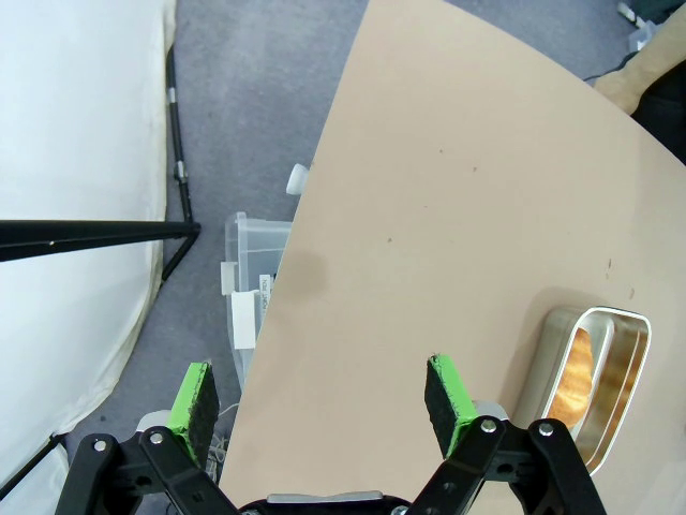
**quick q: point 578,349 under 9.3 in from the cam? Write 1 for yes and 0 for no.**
0

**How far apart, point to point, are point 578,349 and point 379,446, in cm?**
The distance is about 20.5 cm.

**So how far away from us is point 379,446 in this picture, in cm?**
32.4 cm, roughly.

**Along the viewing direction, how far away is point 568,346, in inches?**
The depth is 11.1 in.

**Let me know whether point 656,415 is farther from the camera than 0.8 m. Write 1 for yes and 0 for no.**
0

